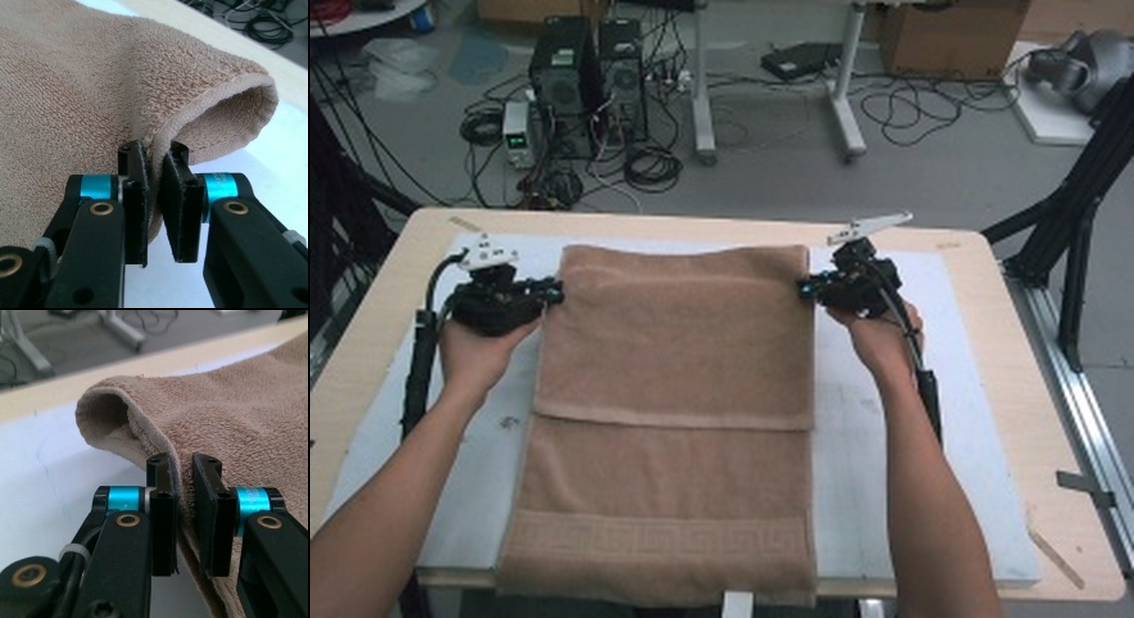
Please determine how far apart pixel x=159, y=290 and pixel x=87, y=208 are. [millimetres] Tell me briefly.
130mm or so.

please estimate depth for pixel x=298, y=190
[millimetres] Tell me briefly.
218mm from the camera.

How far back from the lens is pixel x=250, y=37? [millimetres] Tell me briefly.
Looks like 1345mm.

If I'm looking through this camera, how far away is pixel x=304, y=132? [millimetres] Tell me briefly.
247mm, roughly.

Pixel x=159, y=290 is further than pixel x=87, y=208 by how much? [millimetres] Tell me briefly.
It's 107mm deeper.

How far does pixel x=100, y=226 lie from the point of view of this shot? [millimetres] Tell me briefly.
It's 62mm away.

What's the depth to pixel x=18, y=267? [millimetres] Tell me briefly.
Roughly 51mm.

